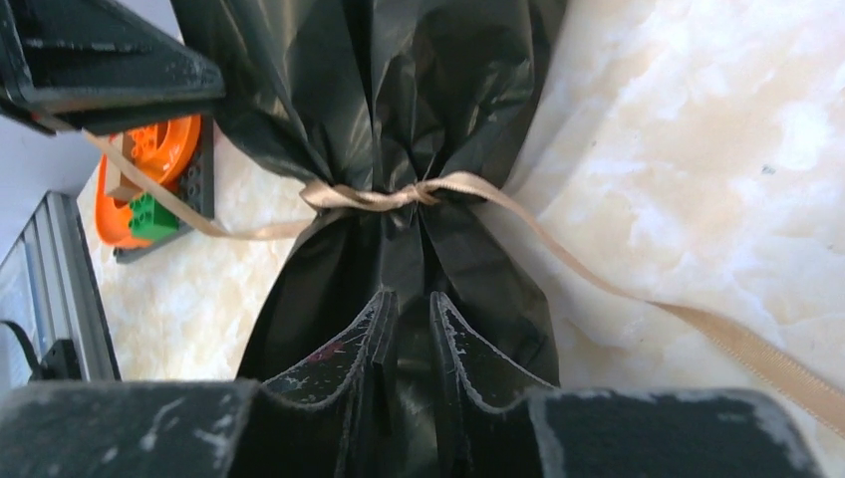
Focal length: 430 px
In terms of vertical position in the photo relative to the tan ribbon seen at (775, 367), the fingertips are further up.
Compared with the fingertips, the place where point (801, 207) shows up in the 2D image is higher.
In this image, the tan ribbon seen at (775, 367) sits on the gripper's right.
